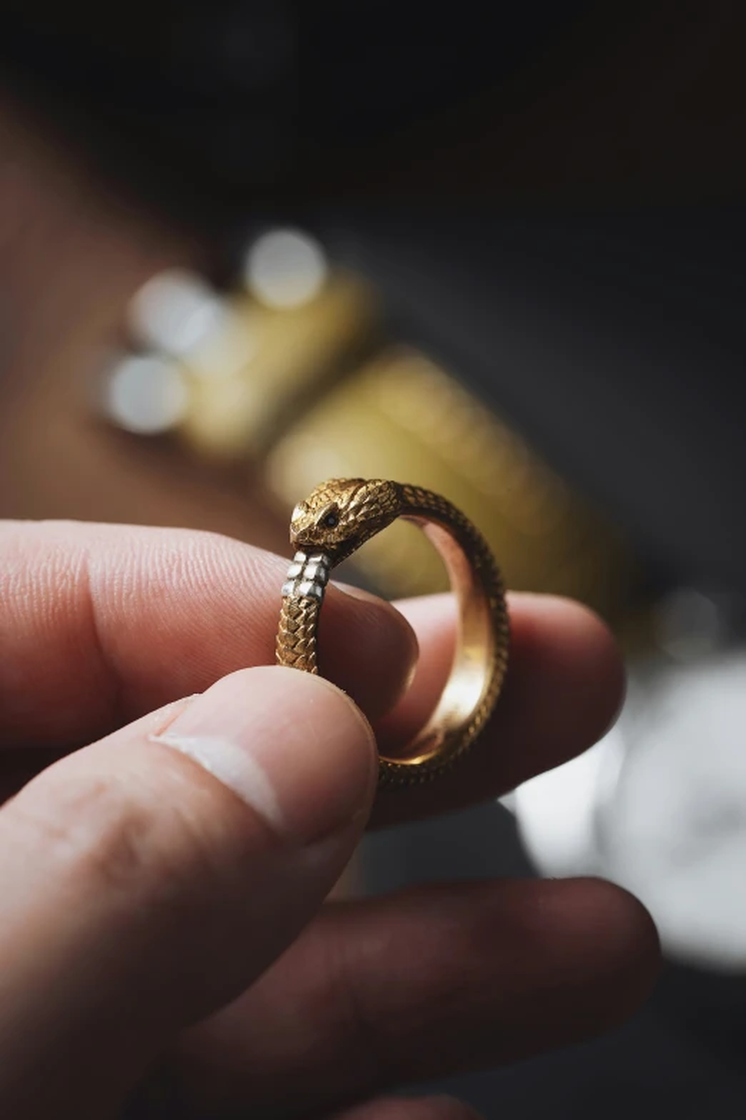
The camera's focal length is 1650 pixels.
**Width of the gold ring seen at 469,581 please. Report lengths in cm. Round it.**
2 cm

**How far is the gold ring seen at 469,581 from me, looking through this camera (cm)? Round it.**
13 cm

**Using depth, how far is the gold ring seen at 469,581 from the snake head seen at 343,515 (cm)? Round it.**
2 cm

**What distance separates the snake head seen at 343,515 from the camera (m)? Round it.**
0.12 m

